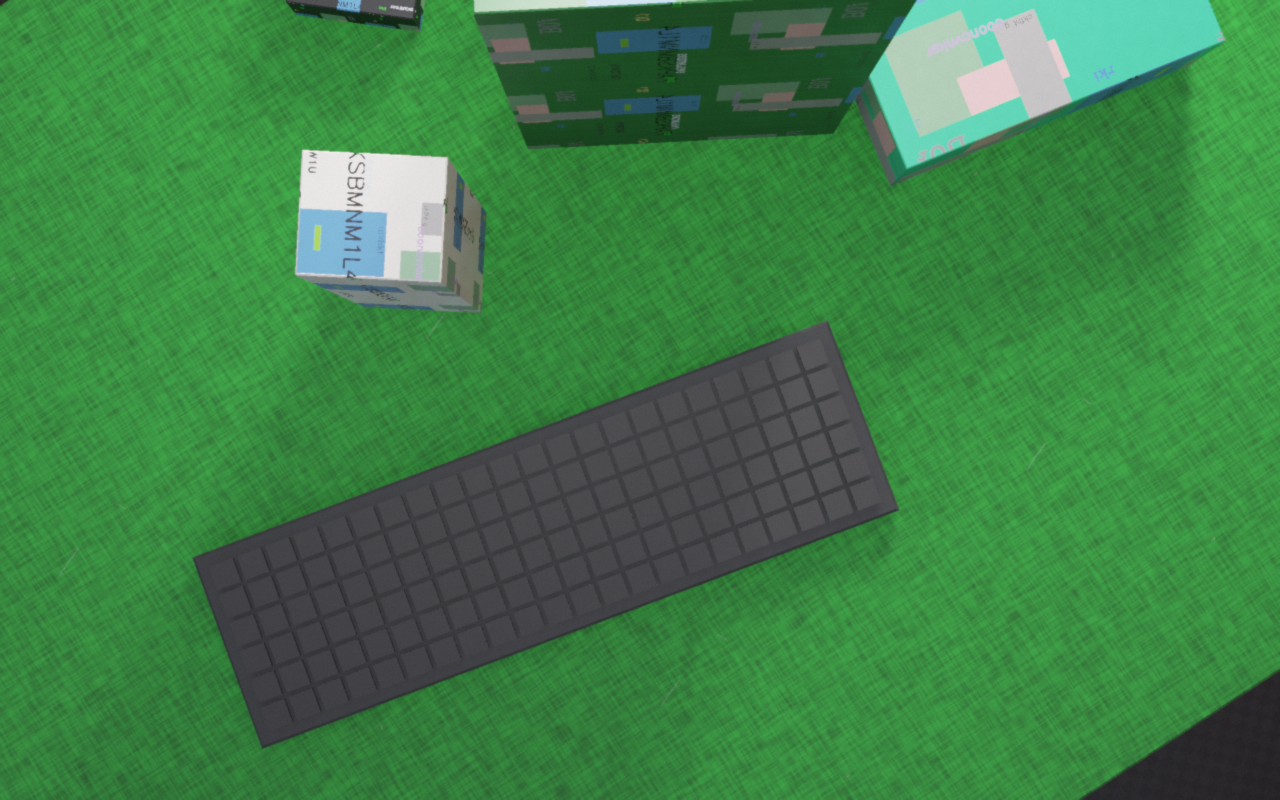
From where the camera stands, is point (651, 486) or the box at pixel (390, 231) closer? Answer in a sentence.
Looking at point (651, 486) and the box at pixel (390, 231), the camera sits closer to the box at pixel (390, 231).
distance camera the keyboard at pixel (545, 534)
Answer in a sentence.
The z-distance from the camera to the keyboard at pixel (545, 534) is 94.7 cm.
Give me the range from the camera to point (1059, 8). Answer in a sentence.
Point (1059, 8) sits 90.7 cm from the camera.
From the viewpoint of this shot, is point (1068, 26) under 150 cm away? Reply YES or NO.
YES
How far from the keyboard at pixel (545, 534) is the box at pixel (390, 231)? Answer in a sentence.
As the crow flies, the box at pixel (390, 231) to the keyboard at pixel (545, 534) is 25.6 cm.
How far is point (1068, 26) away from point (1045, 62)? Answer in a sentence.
Going straight from point (1068, 26) to point (1045, 62) covers 2.6 cm.
